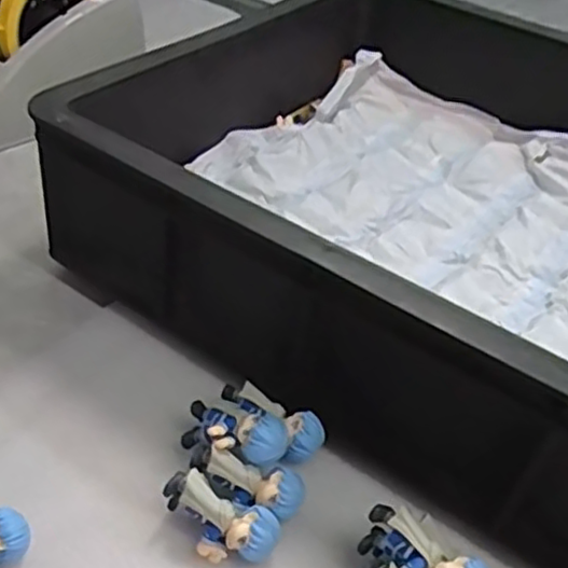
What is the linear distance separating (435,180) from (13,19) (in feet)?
1.242

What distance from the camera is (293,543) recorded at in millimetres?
376

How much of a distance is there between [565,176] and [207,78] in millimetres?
299

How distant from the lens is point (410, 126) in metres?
0.687

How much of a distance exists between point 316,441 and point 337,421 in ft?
0.058

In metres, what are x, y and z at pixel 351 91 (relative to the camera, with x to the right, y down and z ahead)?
(0.058, -0.170, 0.702)

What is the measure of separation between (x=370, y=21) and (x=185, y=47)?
22.2 centimetres

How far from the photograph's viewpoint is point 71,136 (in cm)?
43.6

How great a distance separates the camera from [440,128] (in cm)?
68.9

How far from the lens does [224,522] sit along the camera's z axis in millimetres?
356

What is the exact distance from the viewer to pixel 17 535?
333mm

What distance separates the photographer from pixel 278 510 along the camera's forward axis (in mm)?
372

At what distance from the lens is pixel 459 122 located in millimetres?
694

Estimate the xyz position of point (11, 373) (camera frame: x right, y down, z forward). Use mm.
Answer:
(-176, 58, 450)

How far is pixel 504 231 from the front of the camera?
57.1 centimetres

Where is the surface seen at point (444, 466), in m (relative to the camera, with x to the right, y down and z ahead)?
(0.084, 0.098, 0.386)

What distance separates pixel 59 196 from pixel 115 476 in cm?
19.7
